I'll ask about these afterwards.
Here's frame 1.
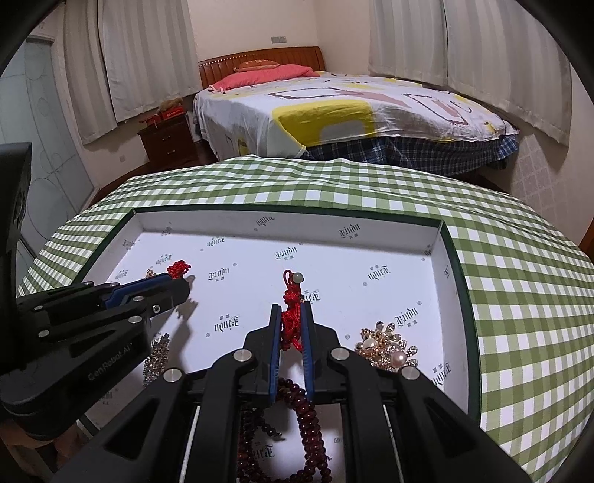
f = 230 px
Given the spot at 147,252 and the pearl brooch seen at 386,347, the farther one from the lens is the spot at 147,252.
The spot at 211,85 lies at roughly 154.1 centimeters from the camera.
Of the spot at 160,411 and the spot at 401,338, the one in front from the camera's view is the spot at 160,411.
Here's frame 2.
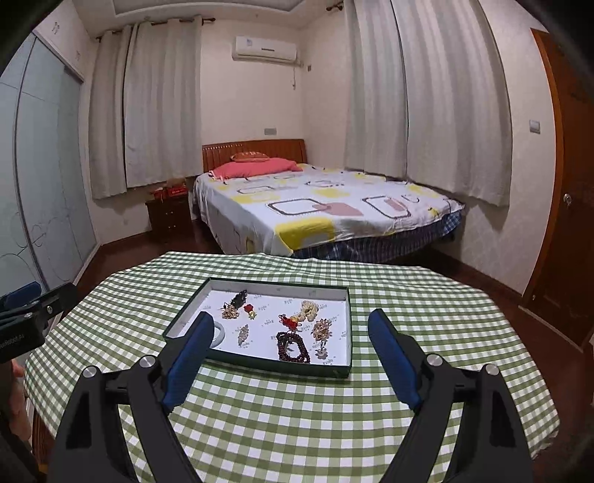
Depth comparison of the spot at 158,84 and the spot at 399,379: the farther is the spot at 158,84.
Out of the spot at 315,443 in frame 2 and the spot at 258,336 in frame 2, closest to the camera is the spot at 315,443 in frame 2.
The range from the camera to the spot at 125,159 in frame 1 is 178.9 centimeters.
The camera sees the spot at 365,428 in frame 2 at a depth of 22.8 centimeters.
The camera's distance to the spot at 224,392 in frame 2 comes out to 29.2 centimeters.
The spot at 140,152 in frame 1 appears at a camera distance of 182.7 centimeters.
